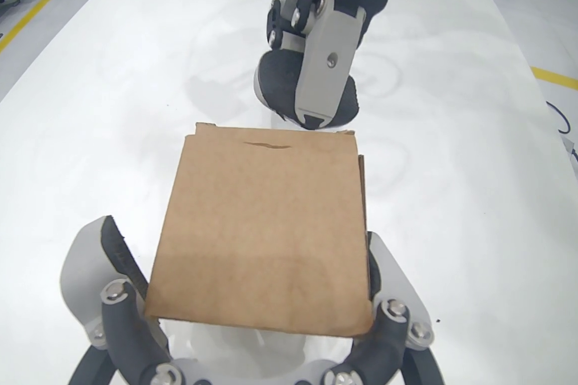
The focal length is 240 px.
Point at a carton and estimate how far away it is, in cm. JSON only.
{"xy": [271, 191], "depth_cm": 10.7}
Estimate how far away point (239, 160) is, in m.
0.113
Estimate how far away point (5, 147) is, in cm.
20.6
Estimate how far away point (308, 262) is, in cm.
9.3
